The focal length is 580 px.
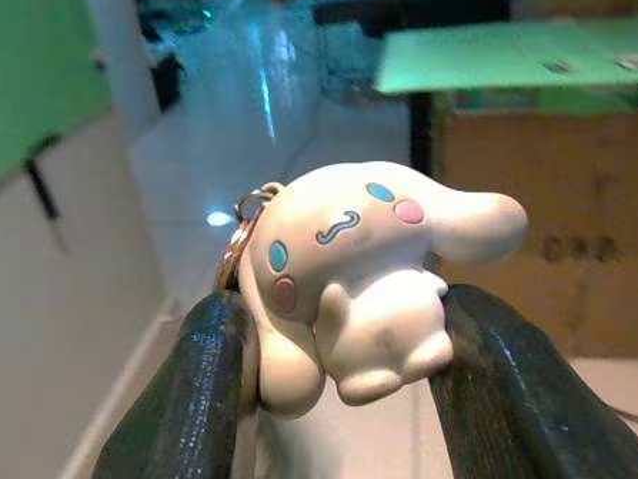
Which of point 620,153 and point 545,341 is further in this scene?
point 620,153

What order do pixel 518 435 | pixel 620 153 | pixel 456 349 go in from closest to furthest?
1. pixel 518 435
2. pixel 456 349
3. pixel 620 153

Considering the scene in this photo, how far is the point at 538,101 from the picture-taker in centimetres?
85.9

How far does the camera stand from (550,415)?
0.212ft

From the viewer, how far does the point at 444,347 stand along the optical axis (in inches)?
3.44

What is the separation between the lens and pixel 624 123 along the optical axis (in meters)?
0.890

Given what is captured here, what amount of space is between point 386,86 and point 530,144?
248 millimetres

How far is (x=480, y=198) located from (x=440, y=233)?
1.1 centimetres

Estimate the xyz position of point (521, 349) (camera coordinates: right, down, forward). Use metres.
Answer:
(0.026, 0.014, 0.074)

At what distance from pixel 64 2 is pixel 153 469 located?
1024 mm

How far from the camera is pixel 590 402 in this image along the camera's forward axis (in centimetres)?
6.6

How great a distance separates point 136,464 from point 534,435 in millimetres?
44

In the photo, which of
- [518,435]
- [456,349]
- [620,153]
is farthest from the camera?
[620,153]

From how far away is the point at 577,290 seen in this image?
1053 mm

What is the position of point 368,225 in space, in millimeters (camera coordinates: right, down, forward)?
(8, -2, 93)

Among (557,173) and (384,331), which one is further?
(557,173)

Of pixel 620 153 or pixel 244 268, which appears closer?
pixel 244 268

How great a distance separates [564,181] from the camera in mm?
948

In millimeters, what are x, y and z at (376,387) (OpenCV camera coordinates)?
(9, 23, 88)

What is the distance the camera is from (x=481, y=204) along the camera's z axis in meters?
0.102

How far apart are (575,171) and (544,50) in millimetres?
218

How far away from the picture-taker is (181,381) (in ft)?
0.233
